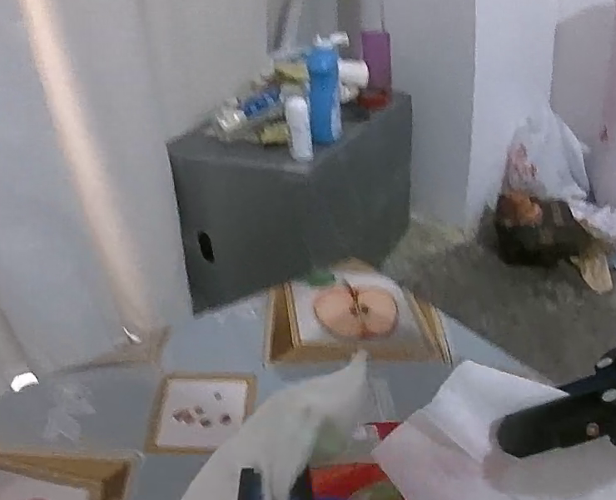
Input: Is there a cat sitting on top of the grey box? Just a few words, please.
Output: No, there's no cat there.
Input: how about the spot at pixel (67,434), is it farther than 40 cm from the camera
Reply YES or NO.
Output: NO
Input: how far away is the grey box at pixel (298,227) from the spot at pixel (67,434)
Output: Around 64.1 cm, point to point.
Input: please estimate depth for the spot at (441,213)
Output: 139.5 cm.
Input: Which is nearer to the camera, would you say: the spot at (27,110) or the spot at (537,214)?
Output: Pretty sure it's the spot at (27,110).
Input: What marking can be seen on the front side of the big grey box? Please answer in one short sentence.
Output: It has a small dark oval hole or mark on its side.
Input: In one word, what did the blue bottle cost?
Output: Unknown
